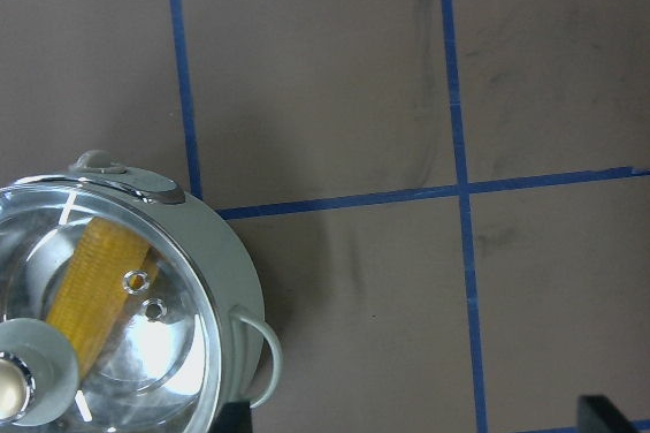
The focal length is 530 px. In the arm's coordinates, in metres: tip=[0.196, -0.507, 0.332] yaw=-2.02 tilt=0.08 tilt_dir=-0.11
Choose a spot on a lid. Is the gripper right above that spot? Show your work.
Lid: pixel (90, 267)
Going straight down, the gripper lands at: (395, 269)
Error right in the image ≈ -0.231 m
Error up in the image ≈ 0.015 m
Image right, in the arm's axes = (cos(yaw), sin(yaw)) = (cos(-2.02), sin(-2.02)) = (-0.434, -0.901)
Image up, in the arm's axes = (-sin(yaw), cos(yaw)) = (0.901, -0.434)
Move = error right × image right + error up × image up = -0.231 × (-0.434, -0.901) + 0.015 × (0.901, -0.434) = (0.114, 0.202) m
Goal = tip + move = (0.196, -0.507) + (0.114, 0.202) = (0.310, -0.305) m
Distance to move = √(0.114² + 0.202²) = 0.232 m
Lined up (within 0.02 m)? 0.232 ≥ 0.02, so no
